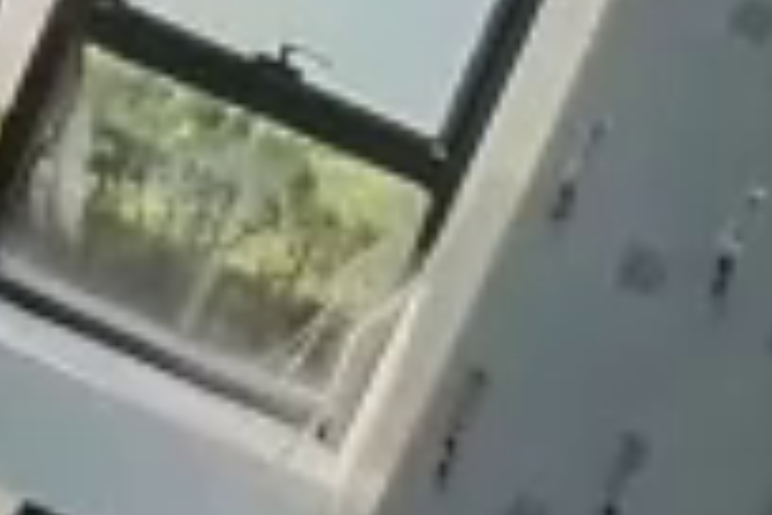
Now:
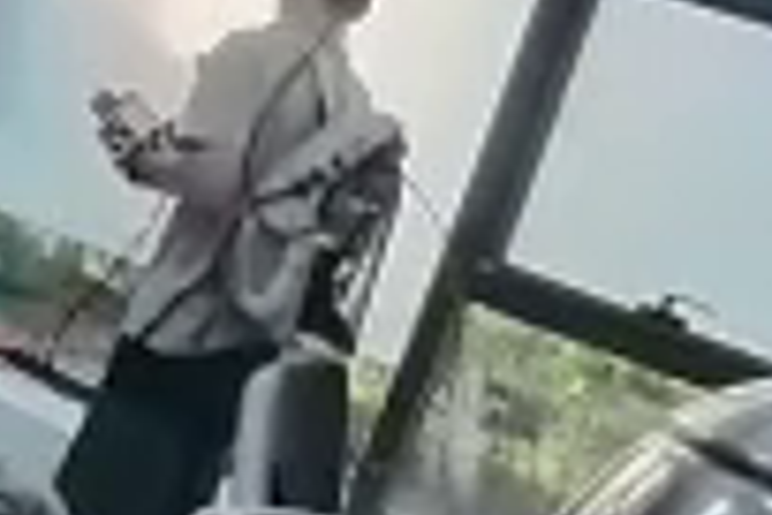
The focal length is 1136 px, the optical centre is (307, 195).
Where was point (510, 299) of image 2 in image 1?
[126, 39]
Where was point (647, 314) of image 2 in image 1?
[262, 62]
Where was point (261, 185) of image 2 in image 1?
out of view
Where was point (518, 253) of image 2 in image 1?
out of view
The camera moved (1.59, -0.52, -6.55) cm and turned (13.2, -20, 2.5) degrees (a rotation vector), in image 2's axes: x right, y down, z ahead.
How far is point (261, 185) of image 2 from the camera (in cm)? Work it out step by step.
Same point in image 1: out of view, so can't triangulate
Depth by eye ≈ 187.8 cm
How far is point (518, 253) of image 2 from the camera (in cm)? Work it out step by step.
Same point in image 1: out of view, so can't triangulate
Depth by eye ≈ 260.7 cm
